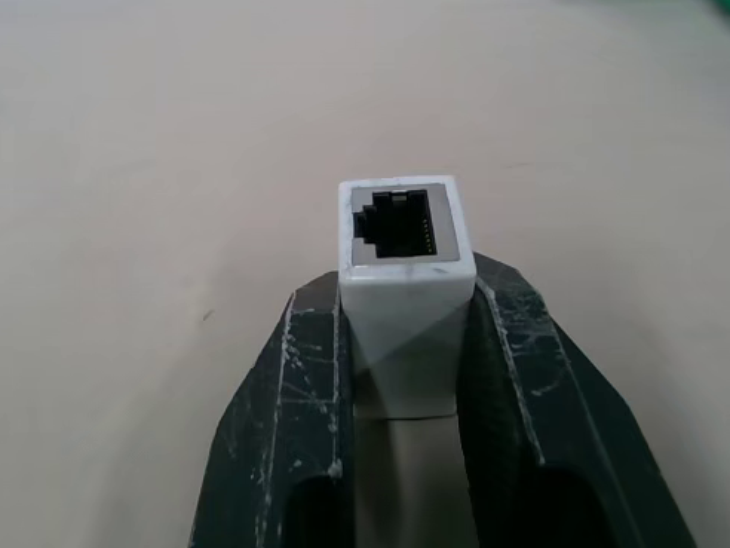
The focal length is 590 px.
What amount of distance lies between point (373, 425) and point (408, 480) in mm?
10

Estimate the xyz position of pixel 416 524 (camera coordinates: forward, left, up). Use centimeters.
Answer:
(8.6, -0.7, -3.6)

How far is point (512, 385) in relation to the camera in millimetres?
65

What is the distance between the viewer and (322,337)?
0.235 feet

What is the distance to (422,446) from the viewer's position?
0.093 metres

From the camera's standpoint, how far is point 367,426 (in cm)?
9.5

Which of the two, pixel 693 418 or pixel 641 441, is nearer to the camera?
pixel 641 441

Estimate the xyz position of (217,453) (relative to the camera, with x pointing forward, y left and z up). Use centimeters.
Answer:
(6.1, 1.5, -1.9)

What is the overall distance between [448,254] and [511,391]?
2.2 cm

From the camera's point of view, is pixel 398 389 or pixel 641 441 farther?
pixel 398 389

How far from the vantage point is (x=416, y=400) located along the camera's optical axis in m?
0.092

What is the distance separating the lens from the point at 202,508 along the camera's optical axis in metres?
0.057

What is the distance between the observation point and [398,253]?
0.297 ft

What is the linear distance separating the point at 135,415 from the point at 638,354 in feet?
0.284

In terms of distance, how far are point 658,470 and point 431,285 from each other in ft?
0.106

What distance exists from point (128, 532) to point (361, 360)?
0.140 ft

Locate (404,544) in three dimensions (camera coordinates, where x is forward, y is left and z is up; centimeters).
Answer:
(8.3, -0.5, -3.8)

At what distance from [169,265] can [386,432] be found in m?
0.057

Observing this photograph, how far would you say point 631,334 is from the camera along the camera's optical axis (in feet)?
0.346

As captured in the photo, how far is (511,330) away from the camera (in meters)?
0.071

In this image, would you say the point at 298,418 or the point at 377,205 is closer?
the point at 298,418
